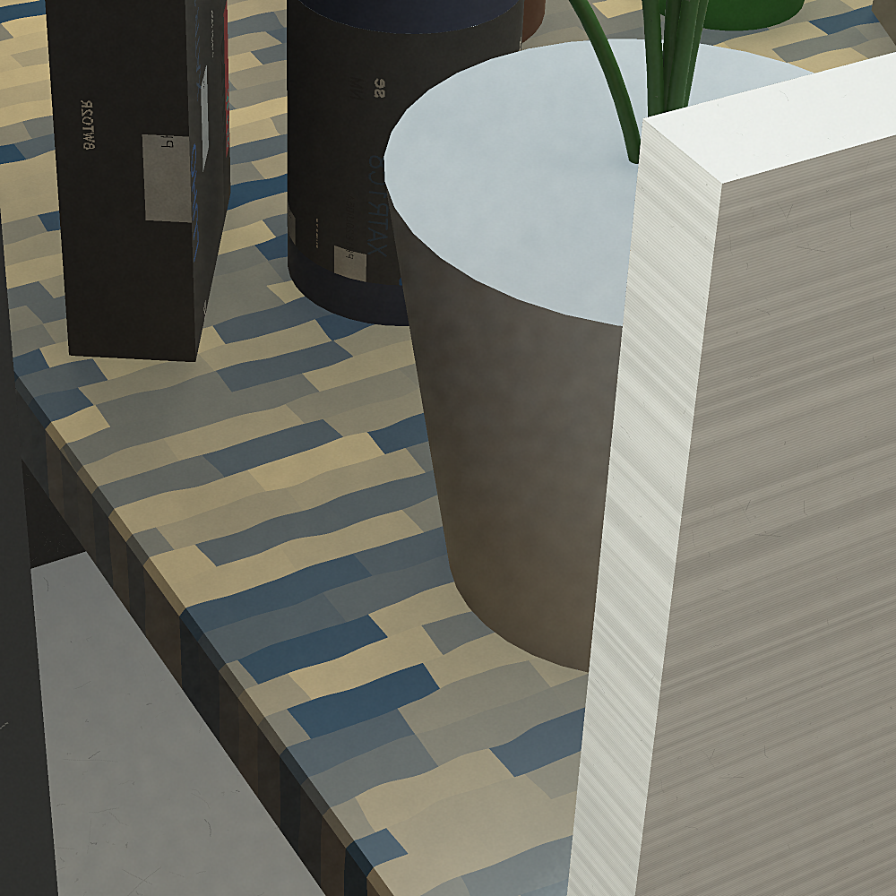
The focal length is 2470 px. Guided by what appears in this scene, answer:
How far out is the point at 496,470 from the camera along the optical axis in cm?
59.8

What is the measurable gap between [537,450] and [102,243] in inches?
7.30

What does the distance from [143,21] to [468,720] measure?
0.685ft

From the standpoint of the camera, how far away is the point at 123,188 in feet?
2.295

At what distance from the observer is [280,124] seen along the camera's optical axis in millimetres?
849

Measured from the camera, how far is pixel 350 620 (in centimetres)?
64.7

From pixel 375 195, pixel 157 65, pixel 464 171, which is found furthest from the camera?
pixel 375 195

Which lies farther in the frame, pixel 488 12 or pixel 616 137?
pixel 488 12

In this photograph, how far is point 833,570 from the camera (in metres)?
0.407

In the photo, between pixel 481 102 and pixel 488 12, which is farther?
pixel 488 12

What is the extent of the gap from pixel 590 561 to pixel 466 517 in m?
0.038

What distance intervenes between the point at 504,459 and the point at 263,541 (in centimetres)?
10.3

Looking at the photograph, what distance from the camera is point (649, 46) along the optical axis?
0.575m

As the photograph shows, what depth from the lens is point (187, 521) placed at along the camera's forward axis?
67.7 centimetres

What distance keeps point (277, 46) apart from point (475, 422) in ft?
1.112

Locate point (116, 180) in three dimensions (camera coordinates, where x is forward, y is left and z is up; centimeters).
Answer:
(69.8, 9.3, 7.6)

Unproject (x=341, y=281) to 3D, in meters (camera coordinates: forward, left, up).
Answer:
(0.751, 0.032, 0.050)

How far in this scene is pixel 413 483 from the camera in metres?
0.694

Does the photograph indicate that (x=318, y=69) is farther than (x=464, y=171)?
Yes

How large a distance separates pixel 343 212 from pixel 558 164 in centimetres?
14.9

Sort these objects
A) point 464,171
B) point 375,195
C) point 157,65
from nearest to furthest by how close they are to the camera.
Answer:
point 464,171 → point 157,65 → point 375,195

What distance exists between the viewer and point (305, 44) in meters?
0.713

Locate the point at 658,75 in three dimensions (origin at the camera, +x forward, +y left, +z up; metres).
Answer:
(0.579, -0.049, 0.087)
